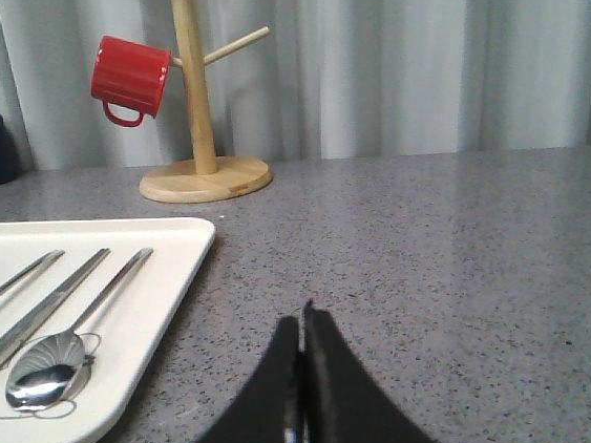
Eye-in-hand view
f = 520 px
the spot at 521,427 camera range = 23.0 centimetres
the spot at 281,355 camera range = 9.3 centimetres
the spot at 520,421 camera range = 23.3 centimetres
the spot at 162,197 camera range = 53.9 centimetres
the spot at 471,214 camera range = 46.1 centimetres
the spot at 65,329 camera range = 32.4 centimetres
